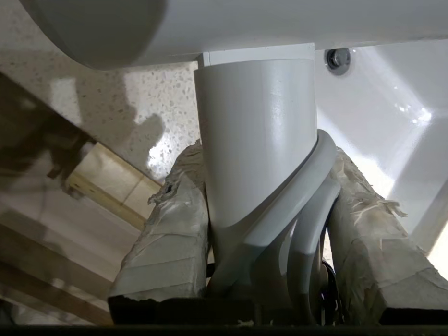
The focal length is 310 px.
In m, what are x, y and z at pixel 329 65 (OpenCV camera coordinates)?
(0.175, -0.171, 0.507)

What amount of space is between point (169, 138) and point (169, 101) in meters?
0.031

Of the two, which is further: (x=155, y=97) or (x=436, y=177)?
(x=436, y=177)

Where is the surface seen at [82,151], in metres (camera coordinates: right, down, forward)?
(-0.313, -0.035, 0.704)

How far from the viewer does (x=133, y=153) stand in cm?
26.7

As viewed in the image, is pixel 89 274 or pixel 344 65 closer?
pixel 344 65

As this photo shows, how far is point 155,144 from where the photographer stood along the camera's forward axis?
0.272m

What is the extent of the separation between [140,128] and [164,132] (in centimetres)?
2.0

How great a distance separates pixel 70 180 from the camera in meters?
0.671

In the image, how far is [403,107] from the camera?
560mm

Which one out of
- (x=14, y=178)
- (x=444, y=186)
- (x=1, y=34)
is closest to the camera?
(x=1, y=34)

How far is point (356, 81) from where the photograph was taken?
0.525 meters

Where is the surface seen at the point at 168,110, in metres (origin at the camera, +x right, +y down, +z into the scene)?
(-0.048, -0.050, 0.273)

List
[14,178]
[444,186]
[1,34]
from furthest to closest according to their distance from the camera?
[14,178] > [444,186] > [1,34]

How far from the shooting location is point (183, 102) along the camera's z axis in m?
0.277

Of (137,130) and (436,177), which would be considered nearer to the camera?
(137,130)

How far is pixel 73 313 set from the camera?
62.6cm

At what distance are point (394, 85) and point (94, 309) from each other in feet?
2.473

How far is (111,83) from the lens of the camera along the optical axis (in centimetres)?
25.5

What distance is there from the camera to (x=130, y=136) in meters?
0.264

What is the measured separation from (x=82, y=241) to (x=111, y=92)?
61.2 cm

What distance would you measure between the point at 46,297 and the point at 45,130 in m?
0.345

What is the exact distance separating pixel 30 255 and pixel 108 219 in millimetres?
173
